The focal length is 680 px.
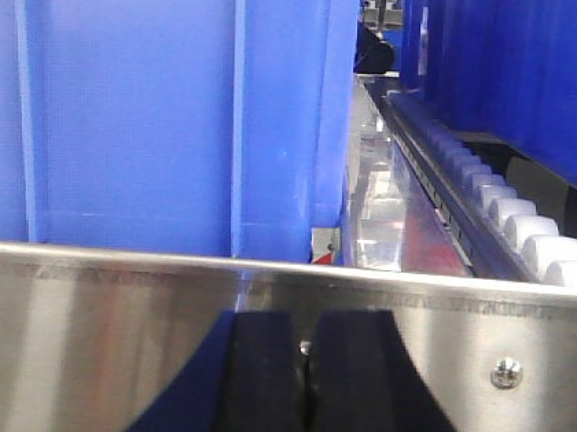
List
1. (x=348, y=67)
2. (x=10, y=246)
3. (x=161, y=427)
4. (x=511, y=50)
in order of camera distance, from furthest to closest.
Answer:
(x=511, y=50) → (x=348, y=67) → (x=10, y=246) → (x=161, y=427)

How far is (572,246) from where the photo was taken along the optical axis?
1.125 ft

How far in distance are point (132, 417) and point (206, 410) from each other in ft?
0.549

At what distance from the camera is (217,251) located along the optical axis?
9.34 inches

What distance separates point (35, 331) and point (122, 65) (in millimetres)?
86

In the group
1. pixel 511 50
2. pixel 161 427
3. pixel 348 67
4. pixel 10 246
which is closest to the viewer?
pixel 161 427

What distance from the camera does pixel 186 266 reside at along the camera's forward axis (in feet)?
0.636

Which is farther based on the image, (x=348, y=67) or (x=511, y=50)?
(x=511, y=50)

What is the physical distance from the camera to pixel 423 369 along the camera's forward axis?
234 mm

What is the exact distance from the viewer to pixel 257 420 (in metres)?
0.085

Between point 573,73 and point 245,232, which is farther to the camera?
point 573,73

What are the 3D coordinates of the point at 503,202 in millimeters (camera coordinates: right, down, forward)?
(143, -9, 453)

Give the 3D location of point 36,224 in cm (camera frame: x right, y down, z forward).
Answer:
(-8.4, 0.3, 23.0)

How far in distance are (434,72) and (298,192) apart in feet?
1.751

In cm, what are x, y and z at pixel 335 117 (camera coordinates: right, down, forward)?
(1.7, -3.6, 24.2)

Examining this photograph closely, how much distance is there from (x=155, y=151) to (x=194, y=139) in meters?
0.014

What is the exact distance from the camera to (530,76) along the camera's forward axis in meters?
0.502

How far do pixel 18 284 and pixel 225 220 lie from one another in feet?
0.221

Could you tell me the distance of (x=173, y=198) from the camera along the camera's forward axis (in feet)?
0.757

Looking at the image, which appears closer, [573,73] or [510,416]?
[510,416]

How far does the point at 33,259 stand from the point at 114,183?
42 millimetres

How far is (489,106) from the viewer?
0.609 metres

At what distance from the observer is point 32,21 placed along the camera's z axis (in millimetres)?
209
